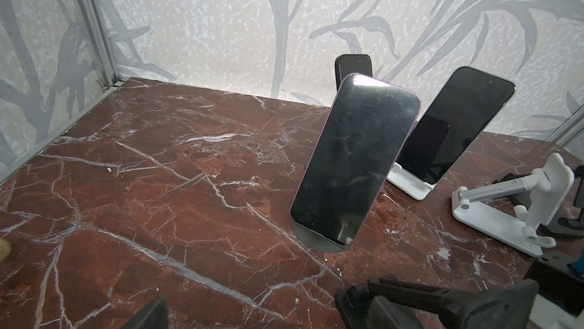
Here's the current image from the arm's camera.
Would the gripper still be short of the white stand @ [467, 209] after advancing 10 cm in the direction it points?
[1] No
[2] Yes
2
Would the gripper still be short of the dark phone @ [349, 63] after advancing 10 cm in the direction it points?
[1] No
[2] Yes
2
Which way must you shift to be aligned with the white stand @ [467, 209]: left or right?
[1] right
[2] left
1
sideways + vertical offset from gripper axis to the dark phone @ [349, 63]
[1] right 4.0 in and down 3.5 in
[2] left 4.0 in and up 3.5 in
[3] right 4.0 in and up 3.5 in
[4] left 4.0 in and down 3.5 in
3
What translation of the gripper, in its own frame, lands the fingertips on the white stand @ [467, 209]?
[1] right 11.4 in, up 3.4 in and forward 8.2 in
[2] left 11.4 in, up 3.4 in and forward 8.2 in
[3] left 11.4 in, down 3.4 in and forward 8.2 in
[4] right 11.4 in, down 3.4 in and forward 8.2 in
4
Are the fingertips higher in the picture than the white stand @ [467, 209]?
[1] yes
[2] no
2
